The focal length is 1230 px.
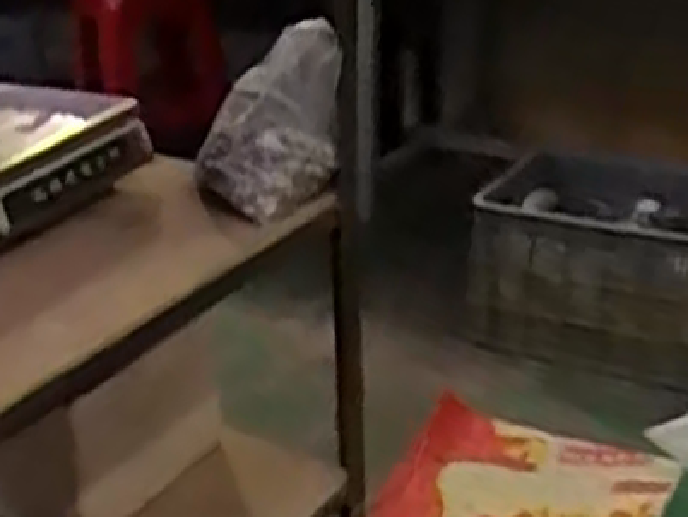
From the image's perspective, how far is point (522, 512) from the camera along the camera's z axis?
5.620 feet

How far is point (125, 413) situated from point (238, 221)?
1.092 feet

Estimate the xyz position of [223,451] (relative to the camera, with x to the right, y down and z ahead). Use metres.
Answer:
(-0.162, 0.258, 1.631)

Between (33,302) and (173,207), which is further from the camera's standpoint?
(173,207)

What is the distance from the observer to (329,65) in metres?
1.45

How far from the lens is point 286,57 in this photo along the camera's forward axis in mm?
1530

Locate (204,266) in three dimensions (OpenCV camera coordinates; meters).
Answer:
(-0.143, 0.008, 1.254)

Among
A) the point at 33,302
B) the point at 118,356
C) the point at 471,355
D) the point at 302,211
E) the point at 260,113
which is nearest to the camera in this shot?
the point at 118,356

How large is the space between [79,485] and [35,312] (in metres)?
0.41

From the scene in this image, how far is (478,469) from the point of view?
179.0 cm

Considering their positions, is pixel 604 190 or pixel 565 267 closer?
pixel 565 267

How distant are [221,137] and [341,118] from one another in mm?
147

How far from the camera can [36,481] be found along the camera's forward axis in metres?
1.55

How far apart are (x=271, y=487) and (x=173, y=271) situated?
1.524 ft

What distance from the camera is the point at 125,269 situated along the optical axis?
1257 mm

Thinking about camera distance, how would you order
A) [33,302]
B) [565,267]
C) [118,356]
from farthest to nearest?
[565,267]
[33,302]
[118,356]

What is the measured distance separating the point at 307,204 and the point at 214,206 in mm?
166

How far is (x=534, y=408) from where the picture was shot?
218.6cm

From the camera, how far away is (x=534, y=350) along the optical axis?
7.169ft

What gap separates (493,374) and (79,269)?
3.752 feet

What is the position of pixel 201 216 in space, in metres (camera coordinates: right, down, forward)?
(-0.165, -0.048, 1.410)

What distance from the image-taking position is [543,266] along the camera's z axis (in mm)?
2120

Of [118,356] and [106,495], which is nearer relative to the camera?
[118,356]
